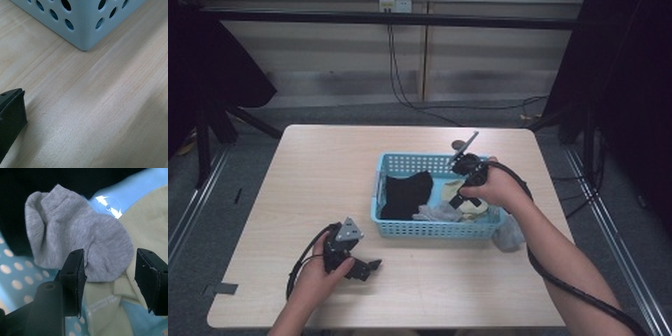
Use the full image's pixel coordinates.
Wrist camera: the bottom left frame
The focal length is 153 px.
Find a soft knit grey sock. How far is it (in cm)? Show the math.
Pixel: (78, 238)
Endpoints: (24, 213), (129, 263)
Span in the image = √((129 − 24)² + (263 − 213)²) = 116 px
Real span ≈ 11.0 cm
Depth = focal length × real span / span in the image = 153 × 11.0 / 116 = 14.5 cm
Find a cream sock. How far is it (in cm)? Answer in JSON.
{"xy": [165, 227], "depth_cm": 16.2}
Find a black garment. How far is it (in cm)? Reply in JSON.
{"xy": [4, 199], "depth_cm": 15.8}
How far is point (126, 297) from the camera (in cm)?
16.1
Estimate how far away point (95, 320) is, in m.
0.133
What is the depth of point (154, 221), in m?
0.164
